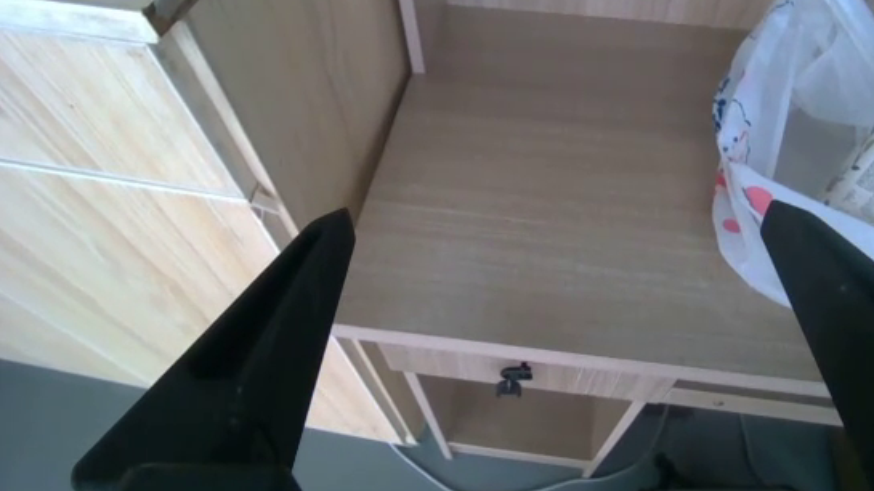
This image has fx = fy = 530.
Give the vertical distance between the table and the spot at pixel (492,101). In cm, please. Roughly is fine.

0 cm

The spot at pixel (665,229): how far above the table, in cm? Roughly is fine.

0 cm

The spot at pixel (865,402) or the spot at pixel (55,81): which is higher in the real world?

the spot at pixel (865,402)

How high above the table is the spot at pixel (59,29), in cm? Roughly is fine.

24 cm

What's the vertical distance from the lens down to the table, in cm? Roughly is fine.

40 cm

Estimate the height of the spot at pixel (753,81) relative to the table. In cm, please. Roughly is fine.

9 cm

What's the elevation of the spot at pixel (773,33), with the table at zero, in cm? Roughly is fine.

11 cm

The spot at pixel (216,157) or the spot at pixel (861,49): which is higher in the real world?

the spot at pixel (216,157)

